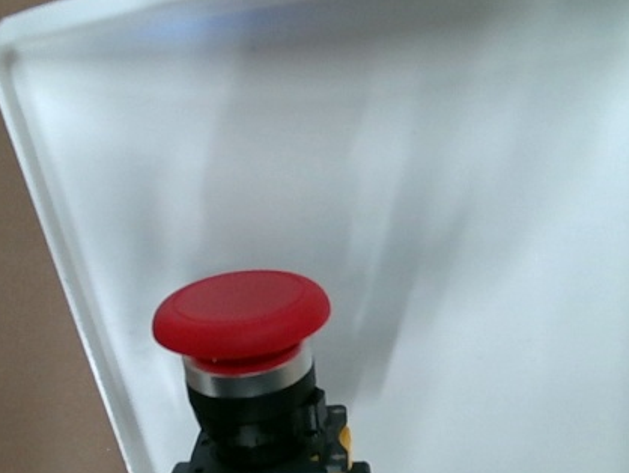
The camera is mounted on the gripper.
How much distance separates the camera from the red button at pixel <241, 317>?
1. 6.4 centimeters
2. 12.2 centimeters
2.
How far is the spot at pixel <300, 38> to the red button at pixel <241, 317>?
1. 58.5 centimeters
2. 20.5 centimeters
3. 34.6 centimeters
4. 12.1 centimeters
4.
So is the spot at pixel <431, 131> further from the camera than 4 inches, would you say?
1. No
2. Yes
2.
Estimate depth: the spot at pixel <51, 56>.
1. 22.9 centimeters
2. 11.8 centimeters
1.
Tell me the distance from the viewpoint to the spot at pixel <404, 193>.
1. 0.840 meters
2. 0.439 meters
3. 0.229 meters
3.
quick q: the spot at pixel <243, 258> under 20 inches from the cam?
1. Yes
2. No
1.
